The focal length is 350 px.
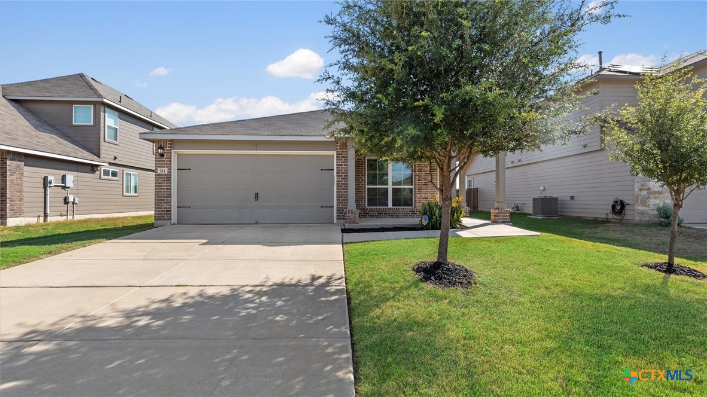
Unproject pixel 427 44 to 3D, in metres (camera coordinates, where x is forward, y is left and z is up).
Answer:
(4.04, -0.86, 1.77)

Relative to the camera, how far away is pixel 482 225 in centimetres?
988

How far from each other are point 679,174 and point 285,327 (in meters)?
6.17

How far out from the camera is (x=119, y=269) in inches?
217

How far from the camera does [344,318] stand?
3.66 m

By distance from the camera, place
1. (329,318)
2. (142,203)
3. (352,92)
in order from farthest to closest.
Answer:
(142,203)
(352,92)
(329,318)

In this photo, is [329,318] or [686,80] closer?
[329,318]

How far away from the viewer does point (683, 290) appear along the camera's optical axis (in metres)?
4.33

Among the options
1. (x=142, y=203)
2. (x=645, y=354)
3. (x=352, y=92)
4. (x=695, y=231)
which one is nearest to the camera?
(x=645, y=354)

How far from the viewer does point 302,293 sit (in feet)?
14.5

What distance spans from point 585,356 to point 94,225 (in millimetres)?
14024

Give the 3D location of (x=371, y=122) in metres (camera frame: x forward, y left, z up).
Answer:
(4.36, -0.22, 0.95)

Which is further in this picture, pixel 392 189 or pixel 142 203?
pixel 142 203

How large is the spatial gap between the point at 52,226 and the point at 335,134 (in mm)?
11127

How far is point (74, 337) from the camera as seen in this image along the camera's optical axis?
3213mm

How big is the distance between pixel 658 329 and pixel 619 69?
43.5ft

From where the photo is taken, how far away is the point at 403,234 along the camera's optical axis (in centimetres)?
842

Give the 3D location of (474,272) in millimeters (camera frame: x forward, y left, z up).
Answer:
(4941, -1697, -1049)

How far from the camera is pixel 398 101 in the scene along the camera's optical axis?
433 centimetres

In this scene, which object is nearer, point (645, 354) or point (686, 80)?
point (645, 354)

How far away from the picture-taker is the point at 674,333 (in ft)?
10.3

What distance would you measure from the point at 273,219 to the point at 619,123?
11.2 metres

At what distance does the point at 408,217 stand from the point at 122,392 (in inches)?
392
